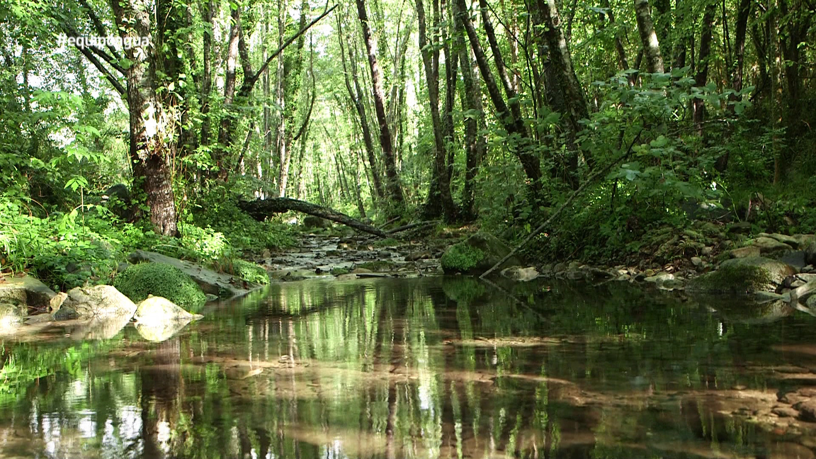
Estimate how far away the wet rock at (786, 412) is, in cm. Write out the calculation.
Edges: (770, 410), (798, 412)
Physical size ≈ 11.5 cm
Apparent size = sqrt((798 - 770)^2 + (412 - 410)^2) = 28 px
Focal length ≈ 580 px
Depth = focal length * physical size / apparent size = 580 * 11.5 / 28 = 238.2 cm
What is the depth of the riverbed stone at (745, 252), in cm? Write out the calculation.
Edges: (729, 253), (760, 250)
Physical size ≈ 37.3 cm
Apparent size = sqrt((760 - 729)^2 + (253 - 250)^2) = 31 px
Depth = focal length * physical size / apparent size = 580 * 37.3 / 31 = 697.9 cm
